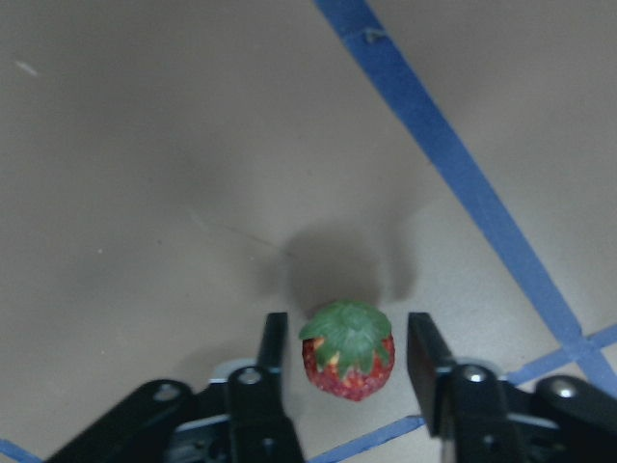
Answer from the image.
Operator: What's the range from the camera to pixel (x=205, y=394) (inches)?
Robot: 4.3 in
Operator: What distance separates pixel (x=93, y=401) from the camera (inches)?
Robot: 7.4 in
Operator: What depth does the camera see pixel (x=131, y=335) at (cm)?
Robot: 16.8 cm
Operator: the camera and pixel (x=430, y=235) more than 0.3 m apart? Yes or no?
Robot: no
